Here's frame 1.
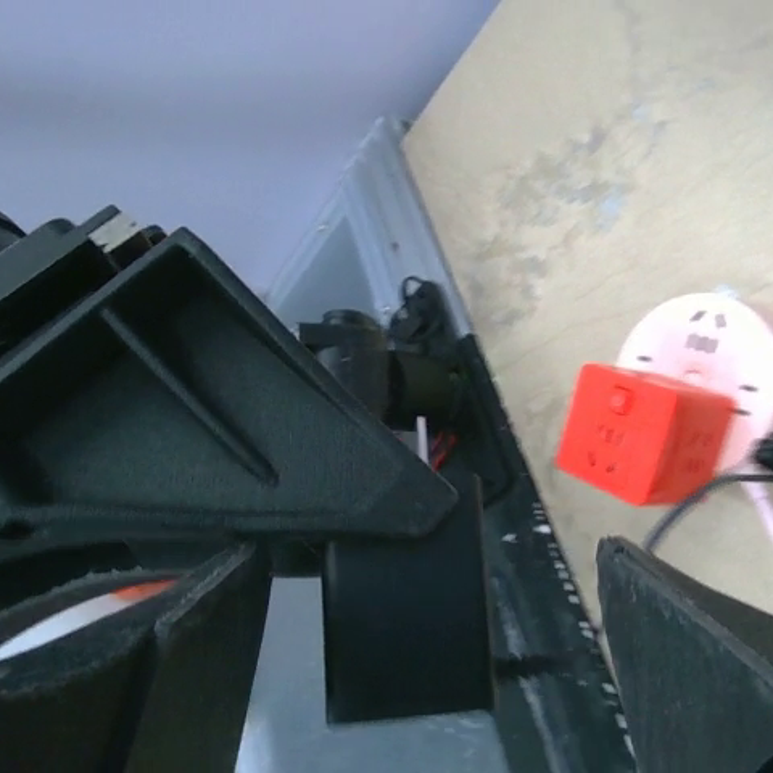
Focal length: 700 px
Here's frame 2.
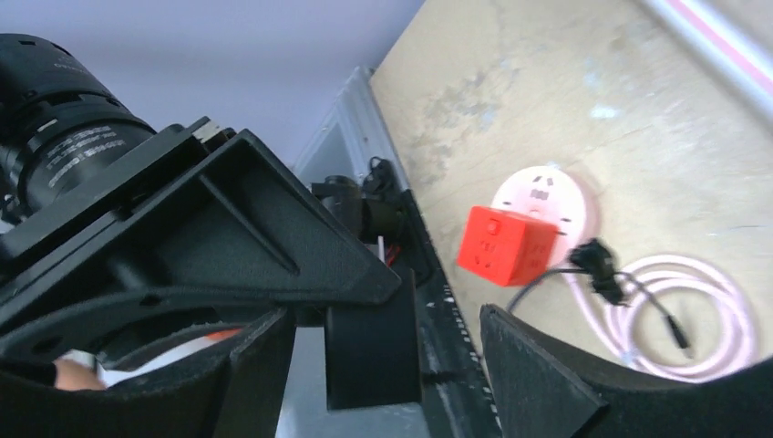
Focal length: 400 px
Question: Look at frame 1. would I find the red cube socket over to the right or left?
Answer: right

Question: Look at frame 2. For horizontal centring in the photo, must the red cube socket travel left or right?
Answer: left

